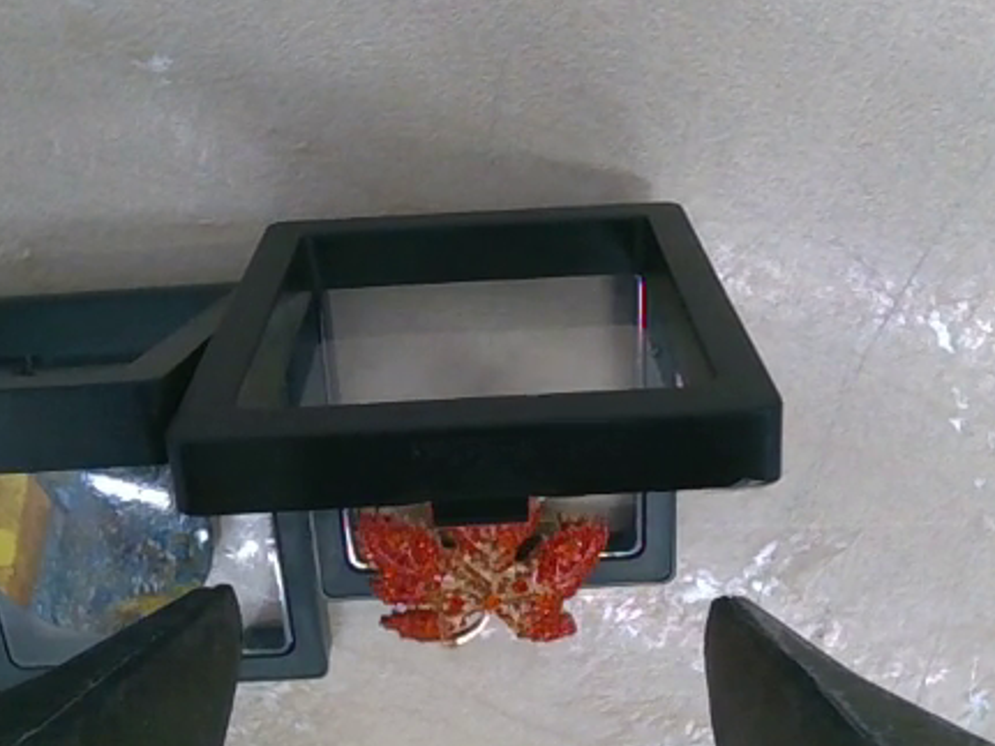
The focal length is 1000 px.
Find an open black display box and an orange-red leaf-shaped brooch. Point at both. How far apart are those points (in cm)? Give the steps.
Open black display box: at (474, 439), depth ~ 10.9 cm
Orange-red leaf-shaped brooch: at (483, 573), depth ~ 19.0 cm
Gap across the image ~ 2.5 cm
Depth gap = 19.0 - 10.9 = 8.1 cm
Straight-line distance = sqrt(gap across the image**2 + depth gap**2) = sqrt(2.5**2 + 8.1**2) = 8.5 cm
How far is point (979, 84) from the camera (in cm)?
17.3
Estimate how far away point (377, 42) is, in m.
0.17
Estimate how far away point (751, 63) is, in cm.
17.1
